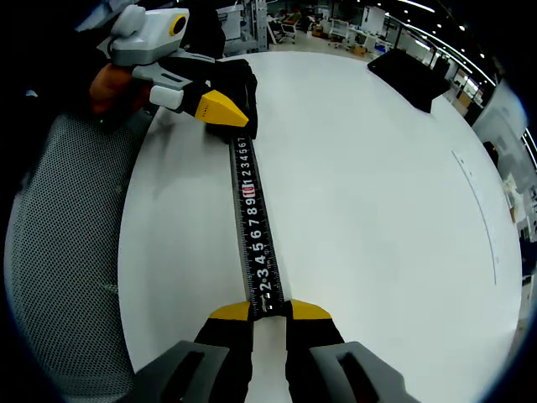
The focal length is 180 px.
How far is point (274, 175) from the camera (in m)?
0.169
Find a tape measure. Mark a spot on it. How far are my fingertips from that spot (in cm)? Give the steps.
Where the fingertips would meet: at (275, 294), depth ≈ 12.5 cm
Tape measure: at (260, 264), depth ≈ 11.6 cm
Forward = object depth - fingertip depth = 11.6 - 12.5 = -0.9 cm
Right of the fingertips ≈ -1.0 cm
Down from the fingertips ≈ -2.7 cm
Straight-line distance = sqrt(forward^2 + right^2 + down^2) = sqrt((-0.9)^2 + (-1.0)^2 + (-2.7)^2) = 3.0 cm
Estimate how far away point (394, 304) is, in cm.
11.9
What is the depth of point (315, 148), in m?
0.184
